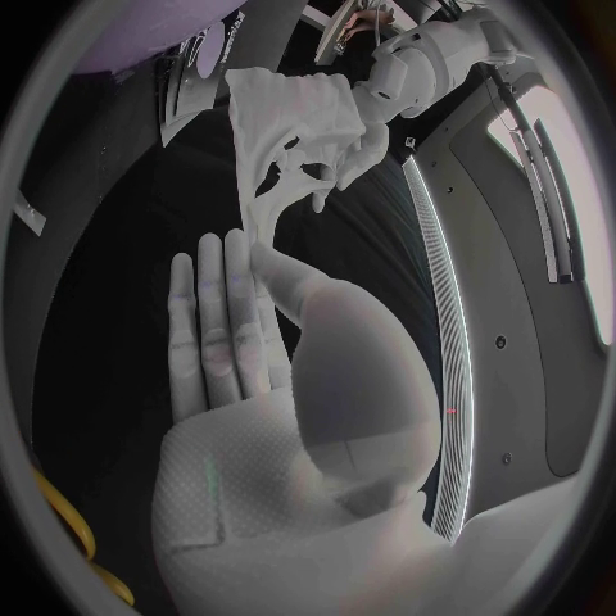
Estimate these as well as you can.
The spot at pixel (427,208) sits 1534 mm from the camera.
The spot at pixel (226,222) and the spot at pixel (427,288) sit about 1514 mm from each other.
Of the pair the spot at pixel (354,257) and the spot at pixel (425,324), the one farther out is the spot at pixel (425,324).
The spot at pixel (421,345) lies at roughly 968 mm from the camera.
Between the spot at pixel (427,288) and the spot at pixel (226,222), the one that comes first in depth is the spot at pixel (226,222).
Going straight from the spot at pixel (427,208) to the spot at pixel (421,345) covers 1382 mm.
Seen from the camera, the spot at pixel (426,184) lies at a depth of 1628 mm.
